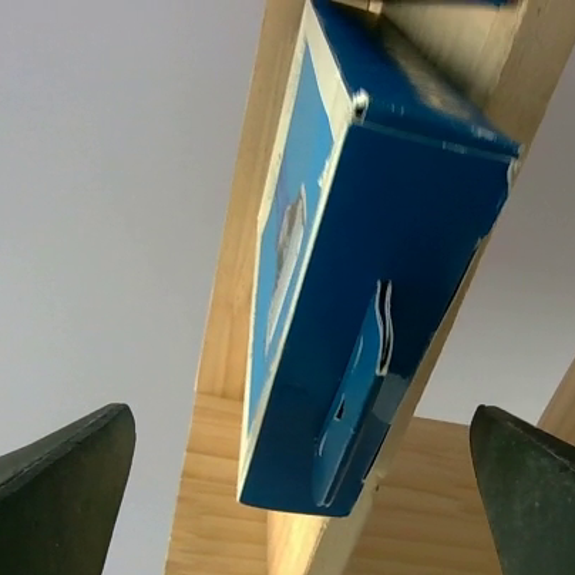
the box at [386, 188] observed depth (mm) = 105
the box at [386, 188] L/R = right
